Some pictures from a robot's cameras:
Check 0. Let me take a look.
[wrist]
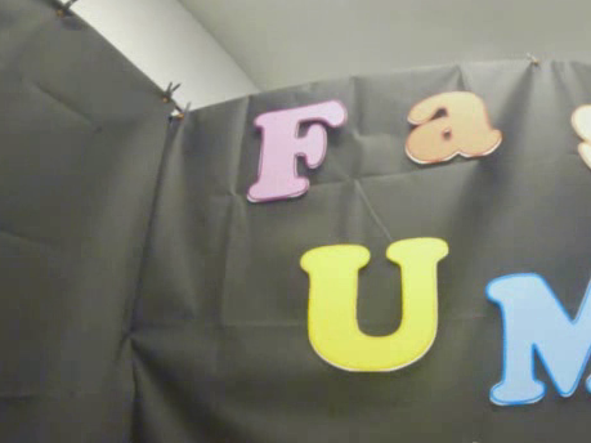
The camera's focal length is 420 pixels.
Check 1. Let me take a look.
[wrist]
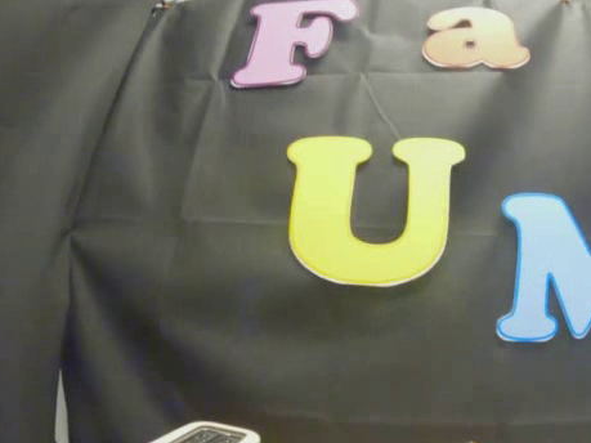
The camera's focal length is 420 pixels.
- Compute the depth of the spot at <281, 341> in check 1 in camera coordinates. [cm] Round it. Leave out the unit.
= 78
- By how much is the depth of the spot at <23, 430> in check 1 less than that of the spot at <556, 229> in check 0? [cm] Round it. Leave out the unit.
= 23
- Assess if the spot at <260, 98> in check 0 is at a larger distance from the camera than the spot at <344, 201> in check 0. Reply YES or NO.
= YES
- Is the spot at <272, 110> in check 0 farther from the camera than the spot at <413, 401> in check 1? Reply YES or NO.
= YES
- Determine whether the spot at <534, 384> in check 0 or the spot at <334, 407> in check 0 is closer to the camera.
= spot at <534, 384> in check 0
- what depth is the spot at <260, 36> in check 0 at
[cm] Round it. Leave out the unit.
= 304
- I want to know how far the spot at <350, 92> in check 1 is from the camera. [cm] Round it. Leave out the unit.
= 93
